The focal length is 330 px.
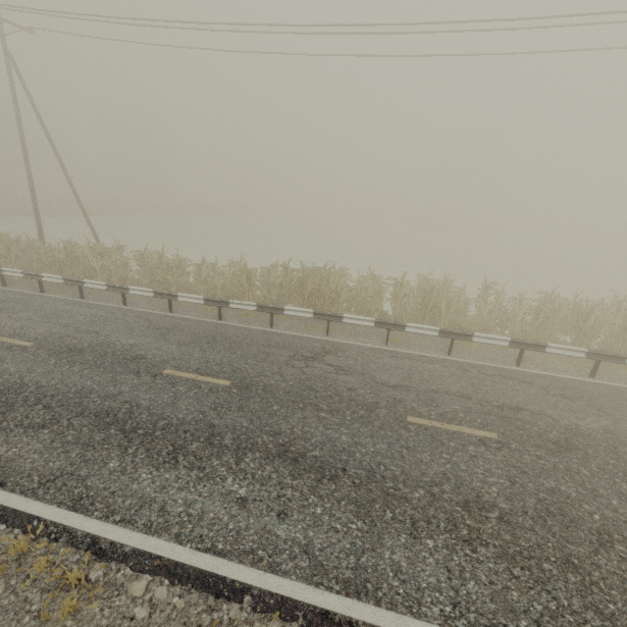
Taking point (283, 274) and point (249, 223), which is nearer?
point (283, 274)

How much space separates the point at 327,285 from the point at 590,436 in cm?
852

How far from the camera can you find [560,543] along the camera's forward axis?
4662 millimetres

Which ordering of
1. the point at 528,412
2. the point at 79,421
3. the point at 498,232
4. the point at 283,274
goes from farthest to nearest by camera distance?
the point at 498,232
the point at 283,274
the point at 528,412
the point at 79,421

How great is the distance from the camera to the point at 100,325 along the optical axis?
10309 mm

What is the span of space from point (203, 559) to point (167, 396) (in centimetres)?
369

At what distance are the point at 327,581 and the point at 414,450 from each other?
110 inches

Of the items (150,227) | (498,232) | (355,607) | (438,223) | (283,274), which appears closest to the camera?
(355,607)

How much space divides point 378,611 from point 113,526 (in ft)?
11.9

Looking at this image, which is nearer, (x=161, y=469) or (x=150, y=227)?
(x=161, y=469)

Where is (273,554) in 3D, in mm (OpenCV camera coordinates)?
(-525, 3174, 4305)

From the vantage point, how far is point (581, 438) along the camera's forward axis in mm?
6762

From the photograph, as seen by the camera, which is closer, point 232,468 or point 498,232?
point 232,468

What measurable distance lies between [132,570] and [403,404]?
560 cm

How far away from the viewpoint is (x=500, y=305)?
1543 centimetres

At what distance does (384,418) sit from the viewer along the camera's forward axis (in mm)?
6923

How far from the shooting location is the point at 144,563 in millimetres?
4169
